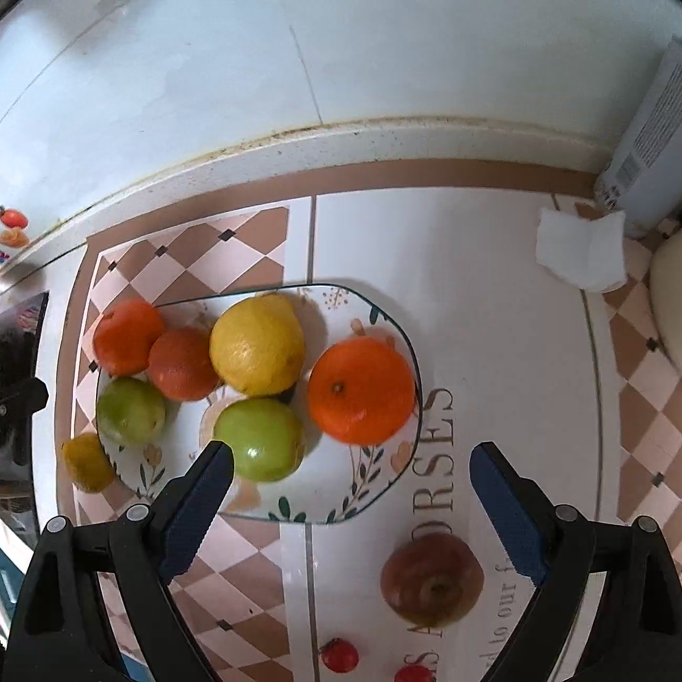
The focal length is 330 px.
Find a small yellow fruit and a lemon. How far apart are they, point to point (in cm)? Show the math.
Small yellow fruit: pixel (86, 462), depth ≈ 20.1 cm
Lemon: pixel (257, 344), depth ≈ 17.9 cm
Difference in the image plane ≈ 20.1 cm
Depth difference = 20.1 - 17.9 = 2.2 cm
Total distance = √(difference in the image plane² + depth difference²) = √(20.1² + 2.2²) = 20.2 cm
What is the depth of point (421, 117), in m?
0.223
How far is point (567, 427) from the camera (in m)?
0.200
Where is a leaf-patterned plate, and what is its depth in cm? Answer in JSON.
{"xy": [379, 488], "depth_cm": 18.6}
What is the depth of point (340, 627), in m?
0.191
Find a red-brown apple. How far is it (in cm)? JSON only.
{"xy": [432, 580], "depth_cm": 14.6}
